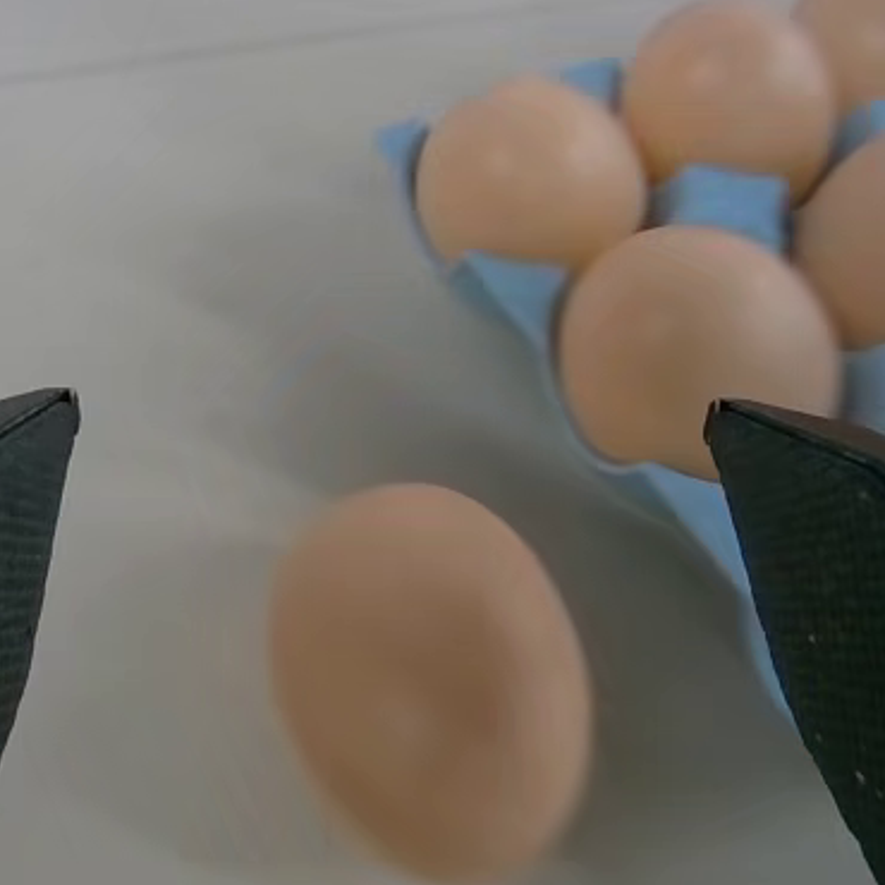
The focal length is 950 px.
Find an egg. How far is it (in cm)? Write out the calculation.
Location: (429, 663)
Opposite edges: (342, 501), (525, 867)
Apparent span = √((525 - 342)² + (867 - 501)²) = 409 px
Physical span ≈ 4.7 cm
Distance from the camera = focal length × physical span / apparent span = 950 × 4.7 / 409 = 10.9 cm
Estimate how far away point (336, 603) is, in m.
0.112
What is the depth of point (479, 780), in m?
0.103
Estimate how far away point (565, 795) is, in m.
0.107
